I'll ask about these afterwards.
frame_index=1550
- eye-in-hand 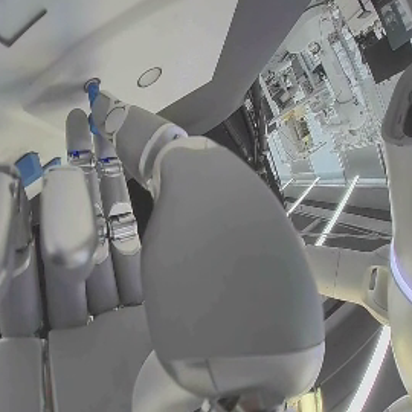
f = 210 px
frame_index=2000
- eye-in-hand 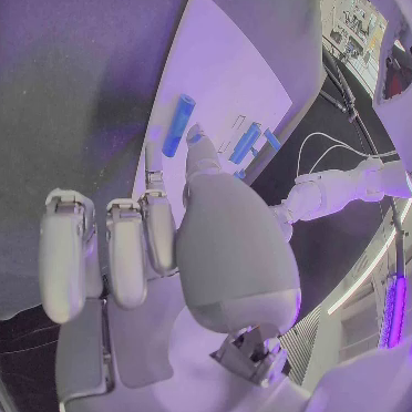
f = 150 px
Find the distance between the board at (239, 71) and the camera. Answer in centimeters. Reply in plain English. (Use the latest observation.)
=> The board at (239, 71) sits 13.1 cm from the camera.
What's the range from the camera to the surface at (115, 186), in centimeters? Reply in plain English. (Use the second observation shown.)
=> Relative to the camera, the surface at (115, 186) sits at a depth of 14.0 cm.
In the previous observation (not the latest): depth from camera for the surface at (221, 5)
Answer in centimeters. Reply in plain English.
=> Along the camera's viewing axis, the surface at (221, 5) is 12.3 cm out.
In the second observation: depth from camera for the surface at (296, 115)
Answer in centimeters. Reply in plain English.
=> The surface at (296, 115) is at a depth of 48.3 cm.
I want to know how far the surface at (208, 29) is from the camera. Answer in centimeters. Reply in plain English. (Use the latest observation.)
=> From where the picture was taken, the surface at (208, 29) is about 7.8 cm away.
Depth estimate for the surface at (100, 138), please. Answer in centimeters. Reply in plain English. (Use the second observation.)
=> The distance between the lens and the surface at (100, 138) is 9.0 cm.
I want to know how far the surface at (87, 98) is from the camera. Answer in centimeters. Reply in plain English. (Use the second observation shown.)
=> Seen from the camera, the surface at (87, 98) lies at a depth of 6.3 cm.
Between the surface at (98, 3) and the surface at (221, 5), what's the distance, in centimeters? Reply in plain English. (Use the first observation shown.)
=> Measured in 3D, the distance from the surface at (98, 3) to the surface at (221, 5) is 9.7 cm.
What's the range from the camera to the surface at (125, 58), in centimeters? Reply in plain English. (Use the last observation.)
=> The distance between the lens and the surface at (125, 58) is 6.3 cm.
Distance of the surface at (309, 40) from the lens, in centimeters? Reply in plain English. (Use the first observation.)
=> The z-distance from the camera to the surface at (309, 40) is 204.9 cm.
